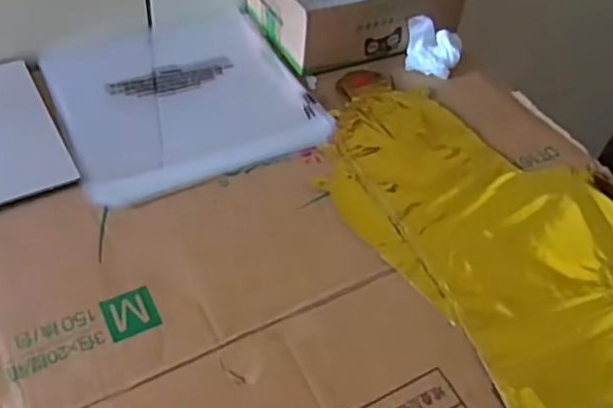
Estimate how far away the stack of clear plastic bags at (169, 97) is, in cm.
59.1
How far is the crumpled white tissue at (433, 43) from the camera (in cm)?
62.7
